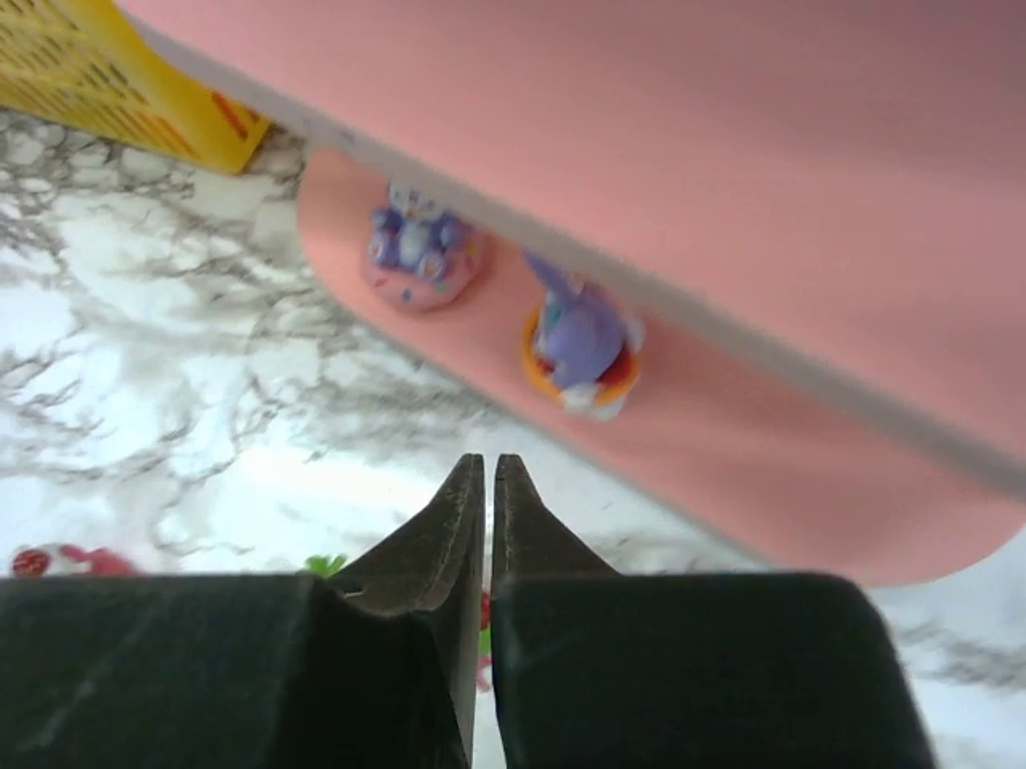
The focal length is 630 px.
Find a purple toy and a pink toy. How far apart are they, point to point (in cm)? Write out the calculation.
Purple toy: at (582, 332), depth ≈ 22.8 cm
Pink toy: at (44, 559), depth ≈ 26.2 cm
Gap in the image plane ≈ 24.2 cm
Depth gap = 26.2 - 22.8 = 3.4 cm
Distance = √(gap in the image plane² + depth gap²) = √(24.2² + 3.4²) = 24.4 cm
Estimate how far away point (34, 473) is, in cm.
34.2
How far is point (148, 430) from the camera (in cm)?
34.4
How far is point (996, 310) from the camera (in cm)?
11.9
